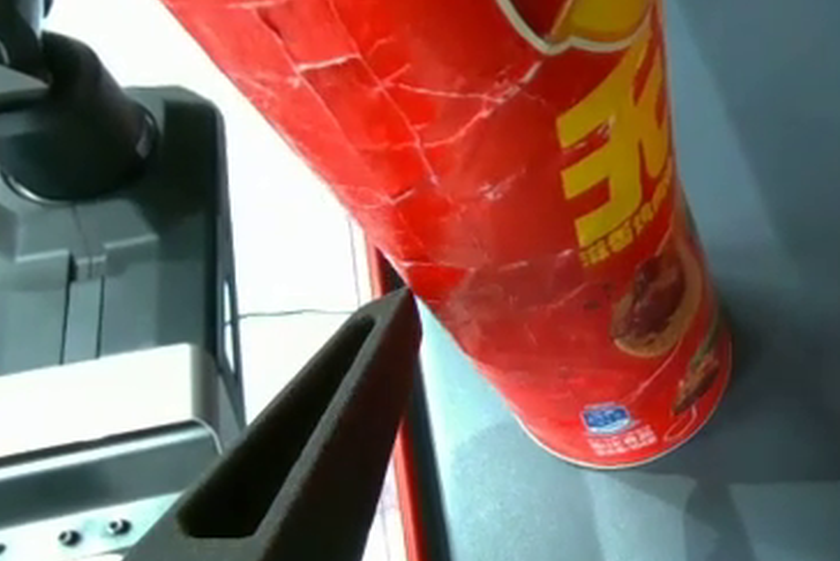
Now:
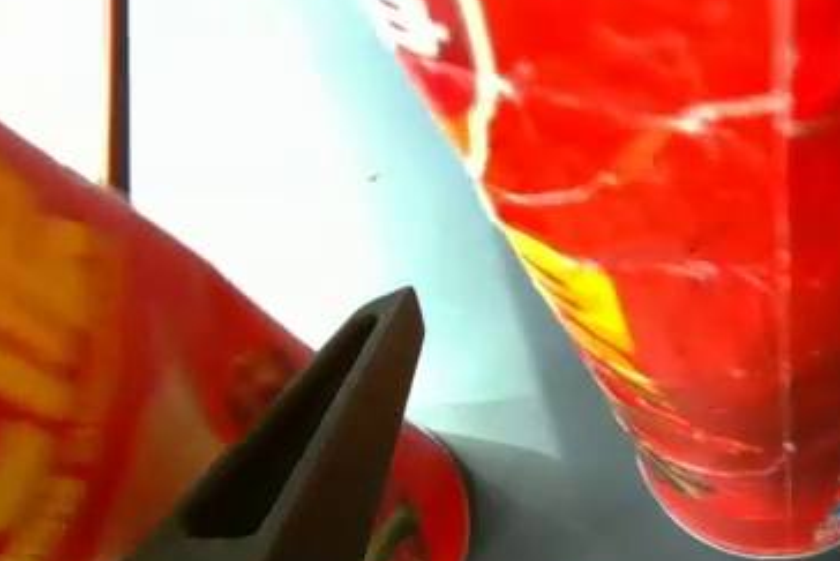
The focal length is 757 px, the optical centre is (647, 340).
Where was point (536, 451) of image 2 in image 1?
[786, 292]
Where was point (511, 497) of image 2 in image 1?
[767, 328]
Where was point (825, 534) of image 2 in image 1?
out of view
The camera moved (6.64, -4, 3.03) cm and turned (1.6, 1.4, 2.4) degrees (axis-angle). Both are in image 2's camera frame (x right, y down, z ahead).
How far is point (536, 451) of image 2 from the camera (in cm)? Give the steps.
Same point in image 1: (786, 292)
Lens distortion: small
Without the rotation = (786, 292) rotated by (-1.6, -1.4, -2.4) degrees = (765, 308)
Disparity in x = 765 - 536 = 229 px
Pixels from centre = 765 - 647 = 118 px
Depth = (focal length * move right - pixels from centre * move ahead) / disparity = (757 * 6.64 - 118 * 3.03) / 229 = (5026.48 - 357.54) / 229 = 4668.94 / 229 = 20.4 cm
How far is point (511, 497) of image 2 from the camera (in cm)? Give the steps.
Same point in image 1: (767, 328)
Lens distortion: small
Without the rotation = (767, 328) rotated by (-1.6, -1.4, -2.4) degrees = (748, 345)
Disparity in x = 748 - 511 = 237 px
Pixels from centre = 748 - 647 = 101 px
Depth = (focal length * move right - pixels from centre * move ahead) / disparity = (757 * 6.64 - 101 * 3.03) / 237 = (5026.48 - 306.03) / 237 = 4720.45 / 237 = 19.9 cm
